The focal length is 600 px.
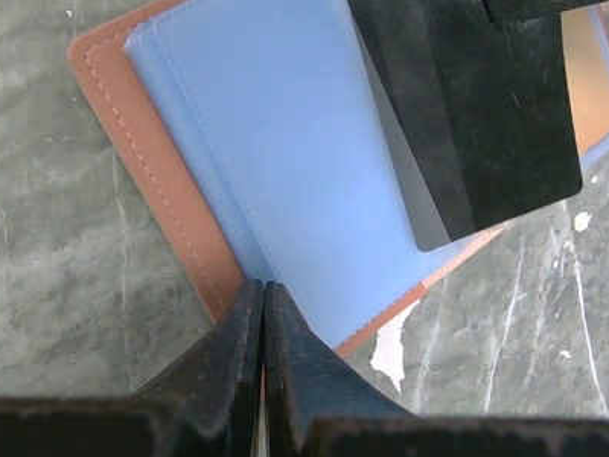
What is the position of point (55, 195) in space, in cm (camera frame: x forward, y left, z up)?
(13.2, 5.6, 0.7)

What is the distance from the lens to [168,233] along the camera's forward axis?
13.9 cm

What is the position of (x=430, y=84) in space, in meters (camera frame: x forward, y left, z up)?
(0.160, -0.033, 0.038)

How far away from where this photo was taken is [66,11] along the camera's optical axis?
12.9 cm

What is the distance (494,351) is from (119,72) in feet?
0.472

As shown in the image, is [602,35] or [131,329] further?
[602,35]

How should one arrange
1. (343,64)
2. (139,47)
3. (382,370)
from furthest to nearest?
(382,370) → (343,64) → (139,47)

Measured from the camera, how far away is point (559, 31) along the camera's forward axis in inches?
6.39

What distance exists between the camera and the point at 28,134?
128mm

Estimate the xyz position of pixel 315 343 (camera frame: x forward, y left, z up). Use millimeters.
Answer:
(107, -2, -20)

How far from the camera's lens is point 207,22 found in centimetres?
13.4

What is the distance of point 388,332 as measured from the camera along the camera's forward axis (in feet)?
0.583

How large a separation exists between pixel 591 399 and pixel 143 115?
0.189 metres

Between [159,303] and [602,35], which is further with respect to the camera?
[602,35]

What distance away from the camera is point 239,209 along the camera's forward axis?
0.144m

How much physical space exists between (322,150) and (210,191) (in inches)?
1.26

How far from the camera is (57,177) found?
5.18 inches

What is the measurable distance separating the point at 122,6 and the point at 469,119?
0.095 metres

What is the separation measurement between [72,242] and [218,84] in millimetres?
50

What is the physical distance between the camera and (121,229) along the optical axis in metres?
0.139

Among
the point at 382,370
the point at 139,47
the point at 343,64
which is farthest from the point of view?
the point at 382,370

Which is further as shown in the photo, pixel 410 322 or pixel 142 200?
pixel 410 322
